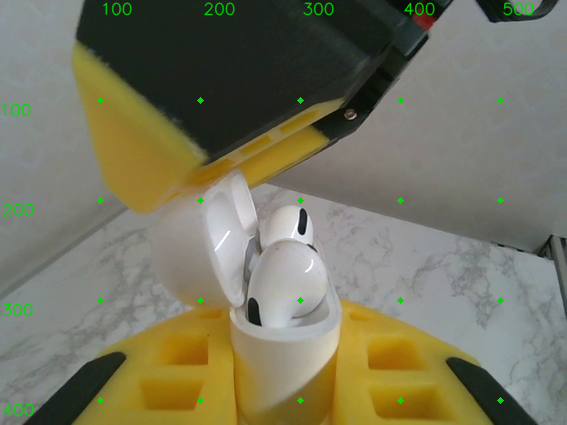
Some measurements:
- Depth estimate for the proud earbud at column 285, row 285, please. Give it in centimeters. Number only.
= 6.1
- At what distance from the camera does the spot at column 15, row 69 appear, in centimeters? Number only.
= 43.9
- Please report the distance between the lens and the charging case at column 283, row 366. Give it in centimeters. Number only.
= 5.7
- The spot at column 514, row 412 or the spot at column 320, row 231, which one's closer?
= spot at column 514, row 412
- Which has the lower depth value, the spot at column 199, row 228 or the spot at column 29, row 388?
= spot at column 199, row 228
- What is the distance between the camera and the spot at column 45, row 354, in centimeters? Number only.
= 40.8
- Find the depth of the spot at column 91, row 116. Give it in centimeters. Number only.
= 7.4
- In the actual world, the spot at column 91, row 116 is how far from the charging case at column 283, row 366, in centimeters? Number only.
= 6.5
